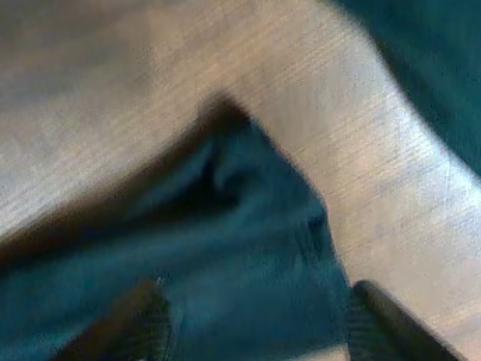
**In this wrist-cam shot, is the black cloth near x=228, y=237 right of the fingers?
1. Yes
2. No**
2. No

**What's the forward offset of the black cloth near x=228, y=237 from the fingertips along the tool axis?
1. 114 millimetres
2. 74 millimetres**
2. 74 millimetres

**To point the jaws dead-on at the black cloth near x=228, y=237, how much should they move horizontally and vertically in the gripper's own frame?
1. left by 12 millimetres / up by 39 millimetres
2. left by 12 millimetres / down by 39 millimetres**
2. left by 12 millimetres / down by 39 millimetres

